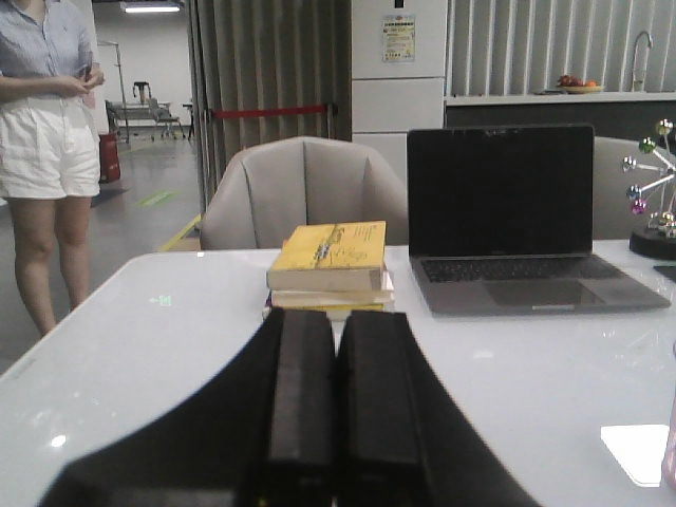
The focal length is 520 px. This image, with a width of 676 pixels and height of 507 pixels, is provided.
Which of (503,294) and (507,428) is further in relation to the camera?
(503,294)

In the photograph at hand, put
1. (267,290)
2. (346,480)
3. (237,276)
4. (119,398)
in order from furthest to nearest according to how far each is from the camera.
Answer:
(237,276), (267,290), (119,398), (346,480)

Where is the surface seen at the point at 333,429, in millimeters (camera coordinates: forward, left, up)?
(80, 1, -31)

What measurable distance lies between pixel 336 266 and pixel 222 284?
220mm

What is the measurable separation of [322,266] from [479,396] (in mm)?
247

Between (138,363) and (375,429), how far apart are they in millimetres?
543

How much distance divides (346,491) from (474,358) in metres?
0.514

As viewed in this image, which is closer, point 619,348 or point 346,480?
point 346,480

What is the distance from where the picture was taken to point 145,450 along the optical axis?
0.218 feet

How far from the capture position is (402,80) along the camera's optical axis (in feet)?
10.382

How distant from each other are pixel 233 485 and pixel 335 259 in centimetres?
60.8

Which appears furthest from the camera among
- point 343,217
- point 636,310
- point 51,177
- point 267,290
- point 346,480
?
point 51,177

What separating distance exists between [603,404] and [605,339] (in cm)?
13.5

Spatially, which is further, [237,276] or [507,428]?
[237,276]

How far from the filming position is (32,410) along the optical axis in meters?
0.483

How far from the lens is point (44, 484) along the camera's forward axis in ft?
1.284

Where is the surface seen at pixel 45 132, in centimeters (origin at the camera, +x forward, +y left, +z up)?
(188.2, 105.5, 35.0)

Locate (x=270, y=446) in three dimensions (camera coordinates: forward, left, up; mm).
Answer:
(74, 10, -31)

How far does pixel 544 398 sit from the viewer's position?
18.95 inches

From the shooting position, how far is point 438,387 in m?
0.089

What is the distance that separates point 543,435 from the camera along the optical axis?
43.1 cm

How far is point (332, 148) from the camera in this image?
4.017 ft

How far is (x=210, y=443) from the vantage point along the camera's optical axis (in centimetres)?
7.0
